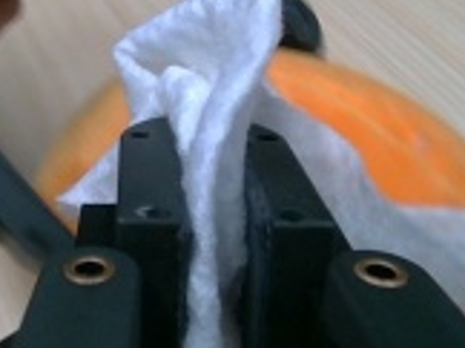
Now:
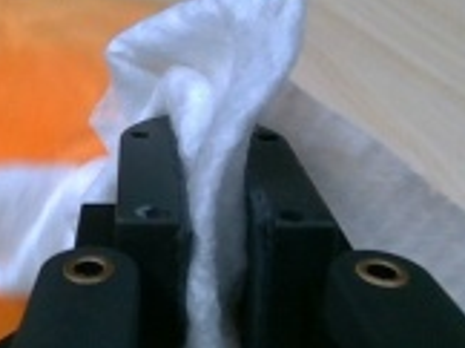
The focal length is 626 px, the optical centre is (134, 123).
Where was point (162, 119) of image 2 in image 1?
moved
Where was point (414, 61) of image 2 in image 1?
out of view
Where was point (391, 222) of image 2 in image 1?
out of view
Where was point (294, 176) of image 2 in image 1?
on the gripper
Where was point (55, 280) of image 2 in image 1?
on the gripper
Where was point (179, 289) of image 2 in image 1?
on the gripper
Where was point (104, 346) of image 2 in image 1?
on the gripper
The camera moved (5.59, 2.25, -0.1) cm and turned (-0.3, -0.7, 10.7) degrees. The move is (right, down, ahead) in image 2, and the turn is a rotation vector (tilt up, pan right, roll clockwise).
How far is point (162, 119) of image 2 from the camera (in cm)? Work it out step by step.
In image 1: it moved, so can't triangulate
Depth by eye ≈ 10.4 cm
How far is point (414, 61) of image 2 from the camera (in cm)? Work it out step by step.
In image 1: out of view, so can't triangulate
Depth by eye ≈ 24.0 cm
